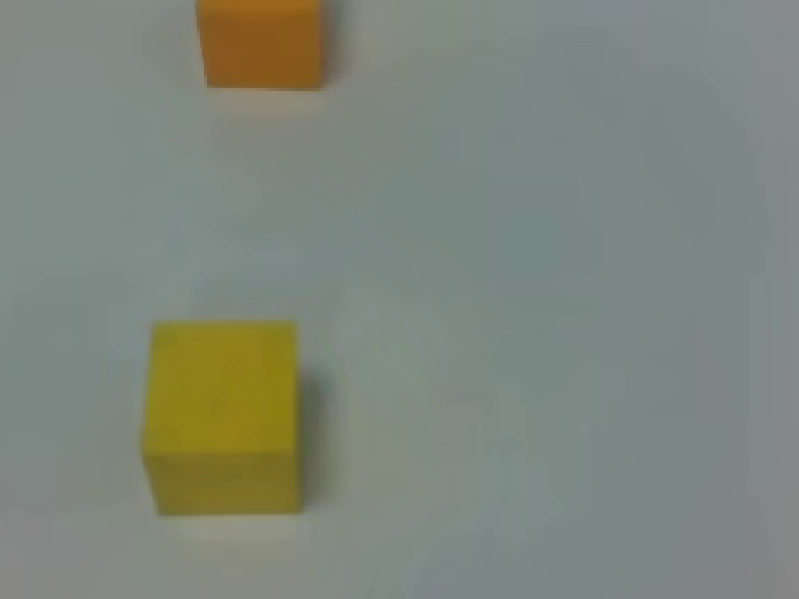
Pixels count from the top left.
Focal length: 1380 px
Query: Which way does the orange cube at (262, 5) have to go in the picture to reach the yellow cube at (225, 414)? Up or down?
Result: down
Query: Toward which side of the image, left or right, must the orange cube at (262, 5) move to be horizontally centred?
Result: right
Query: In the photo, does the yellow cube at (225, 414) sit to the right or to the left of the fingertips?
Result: left
